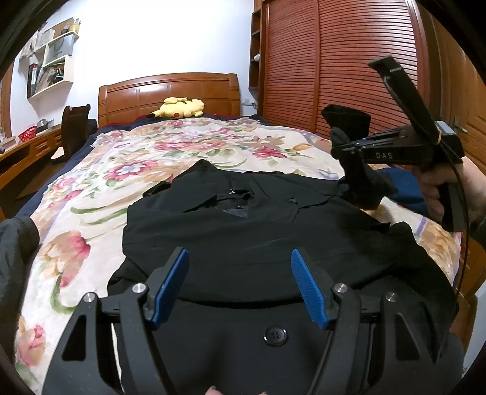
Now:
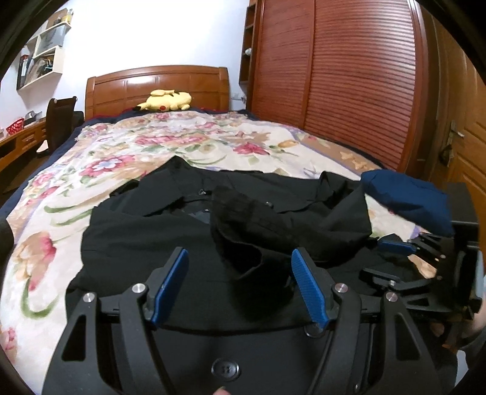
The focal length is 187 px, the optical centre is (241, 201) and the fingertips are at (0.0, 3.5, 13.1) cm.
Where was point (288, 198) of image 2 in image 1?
[310, 194]
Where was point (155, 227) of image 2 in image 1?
[192, 222]
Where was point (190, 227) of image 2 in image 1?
[225, 222]
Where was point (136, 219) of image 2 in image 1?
[174, 215]
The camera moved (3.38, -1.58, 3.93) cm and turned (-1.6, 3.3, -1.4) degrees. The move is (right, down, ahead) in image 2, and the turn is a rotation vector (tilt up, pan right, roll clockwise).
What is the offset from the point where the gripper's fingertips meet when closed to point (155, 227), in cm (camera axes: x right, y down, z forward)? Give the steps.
Match in image 1: (192, 222)
Lens distortion: too large to triangulate
Depth by eye ≈ 23.4 cm
Right of the camera ≈ -11.8 cm
Down from the camera ≈ 3.5 cm
Offset = (right, down, depth) - fingertips = (-11.8, 3.5, 23.4) - (0.0, 3.5, 13.1) = (-11.8, 0.0, 10.3) cm
Would closing now pinch that exact spot? no
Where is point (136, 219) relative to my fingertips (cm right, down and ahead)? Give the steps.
Match in image 1: (174, 215)
Lens distortion: too large to triangulate
Depth by eye ≈ 23.8 cm
Right of the camera ≈ -15.2 cm
Down from the camera ≈ 2.5 cm
Offset = (right, down, depth) - fingertips = (-15.2, 2.5, 23.8) - (0.0, 3.5, 13.1) = (-15.2, -1.0, 10.7) cm
Would closing now pinch that exact spot? no
